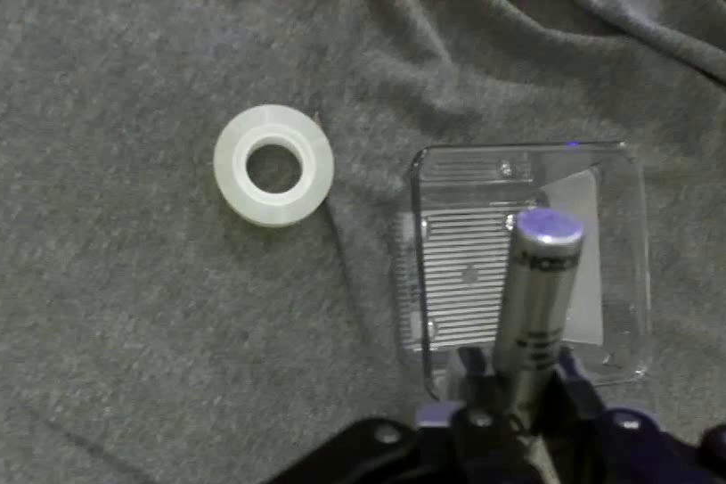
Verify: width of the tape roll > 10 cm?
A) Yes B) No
B
